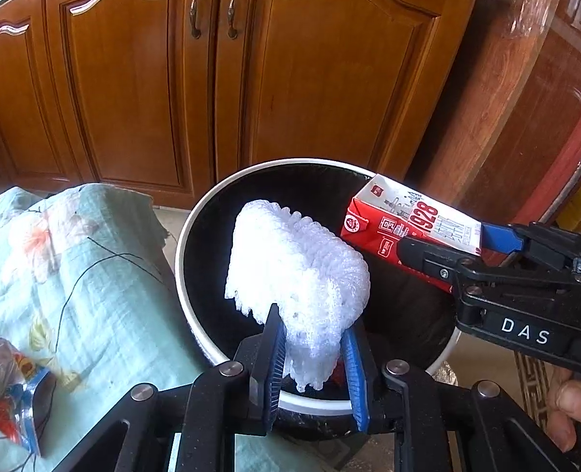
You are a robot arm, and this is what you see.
The pale green floral cloth at (82, 287) or the surface at (481, 394), farther from camera?
pale green floral cloth at (82, 287)

The surface at (89, 291) is it farther from camera than the surface at (527, 60)? Yes or no?
no

camera to the surface at (96, 406) distance pls
Answer in centimetres. Digits only.
11.8

Guess how far the surface at (355, 339) is from the lens. Answer in centimetres. Digits only.
9.4

What's the depth of the surface at (389, 3) in this frame, in centimetres? Digits only.
36.6

If I drew a straight line from the surface at (96, 406) to the pale green floral cloth at (82, 287), how long would it be, in centimetres? Digits only.
8.2

Estimate depth: the surface at (227, 68). Answer in centimetres. Digits only.
48.0

Kindly provide the distance between the surface at (527, 60) and the surface at (89, 291). Answer in centimetres. Digits only.
58.0

